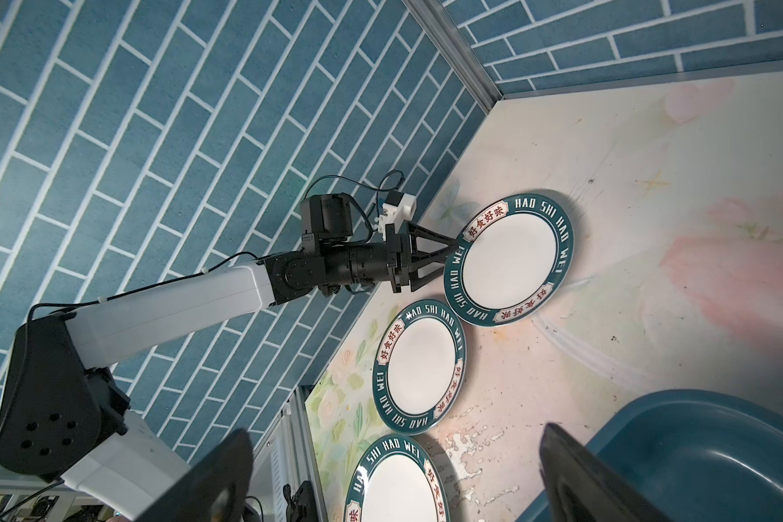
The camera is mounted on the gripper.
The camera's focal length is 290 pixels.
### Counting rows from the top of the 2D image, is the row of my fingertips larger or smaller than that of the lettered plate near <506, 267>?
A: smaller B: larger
B: larger

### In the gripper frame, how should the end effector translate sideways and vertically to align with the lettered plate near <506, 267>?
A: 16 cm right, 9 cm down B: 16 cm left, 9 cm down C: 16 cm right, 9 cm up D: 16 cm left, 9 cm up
A: 16 cm right, 9 cm down

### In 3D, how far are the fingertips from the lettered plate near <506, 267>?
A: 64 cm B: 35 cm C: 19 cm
B: 35 cm

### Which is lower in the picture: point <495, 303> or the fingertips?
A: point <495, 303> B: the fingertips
B: the fingertips

